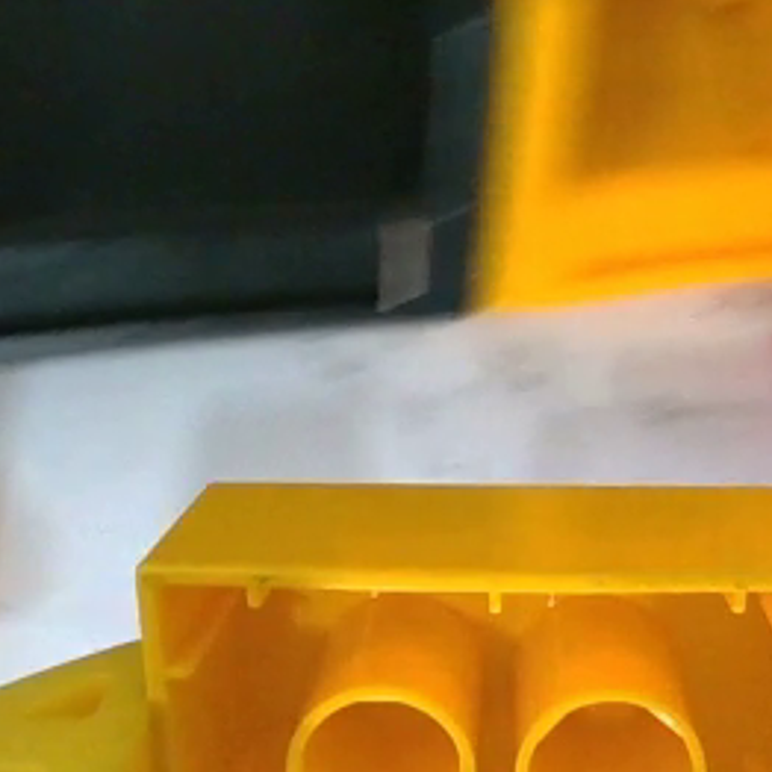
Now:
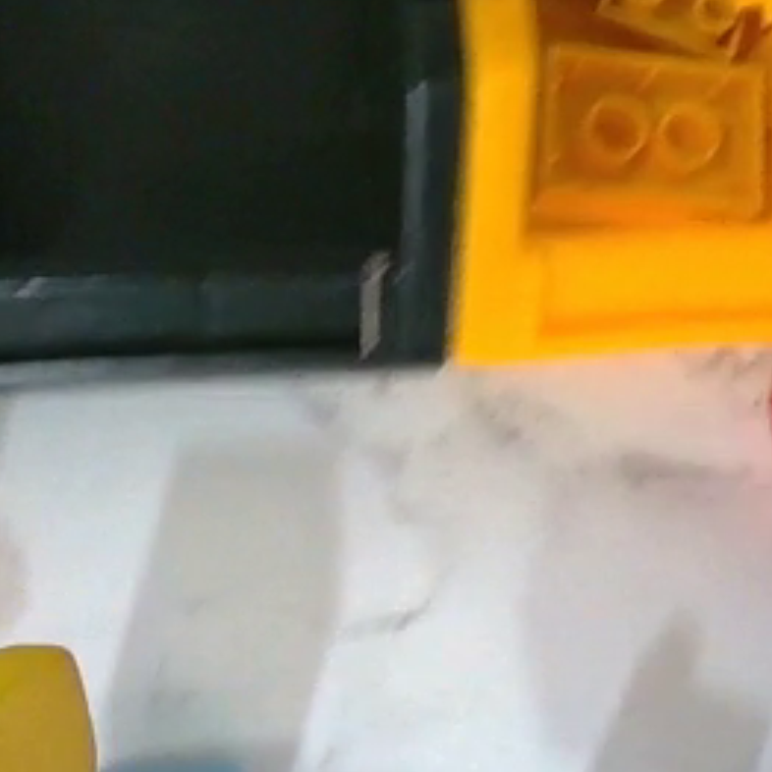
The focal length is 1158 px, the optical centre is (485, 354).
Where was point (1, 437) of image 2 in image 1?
[12, 411]
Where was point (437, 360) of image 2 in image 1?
[454, 311]
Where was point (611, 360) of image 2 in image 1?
[629, 303]
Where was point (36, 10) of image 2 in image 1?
out of view
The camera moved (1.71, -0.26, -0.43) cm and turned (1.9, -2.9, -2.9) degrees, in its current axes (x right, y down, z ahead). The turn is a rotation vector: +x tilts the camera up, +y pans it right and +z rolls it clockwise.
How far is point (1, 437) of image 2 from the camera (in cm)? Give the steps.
Match in image 1: (12, 411)
Lens distortion: small
Corrected for the turn = (12, 411) rotated by (-1.9, 2.9, 2.9) degrees = (75, 426)
Disparity in x = 75 - 1 = 74 px
Pixels from centre = 75 - 485 = -410 px
Depth = (focal length × move right - pixels from centre × move ahead) / disparity = (1158 × 1.71 - (-410) × (-0.43)) / 74 = (1980.18 - 176.3) / 74 = 1803.88 / 74 = 24.4 cm
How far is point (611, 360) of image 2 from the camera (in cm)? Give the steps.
Match in image 1: (629, 303)
Lens distortion: small
Corrected for the turn = (629, 303) rotated by (-1.9, 2.9, 2.9) degrees = (690, 350)
Disparity in x = 690 - 611 = 79 px
Pixels from centre = 690 - 485 = 205 px
Depth = (focal length × move right - pixels from centre × move ahead) / disparity = (1158 × 1.71 - 205 × (-0.43)) / 79 = (1980.18 - (-88.15)) / 79 = 2068.33 / 79 = 26.2 cm
